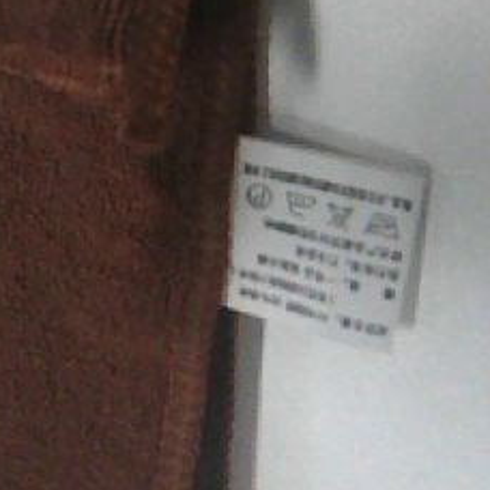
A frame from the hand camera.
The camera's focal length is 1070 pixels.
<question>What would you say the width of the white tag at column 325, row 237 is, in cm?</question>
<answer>2.5 centimetres</answer>
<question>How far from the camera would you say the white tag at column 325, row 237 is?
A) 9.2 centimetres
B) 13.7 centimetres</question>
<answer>B)</answer>
